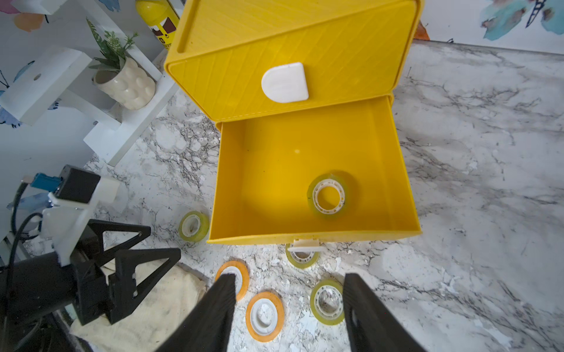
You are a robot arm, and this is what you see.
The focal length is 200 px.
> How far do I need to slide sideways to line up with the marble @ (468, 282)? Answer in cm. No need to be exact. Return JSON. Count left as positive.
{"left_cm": -22}
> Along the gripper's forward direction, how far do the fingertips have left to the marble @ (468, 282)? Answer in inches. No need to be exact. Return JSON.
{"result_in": 4}
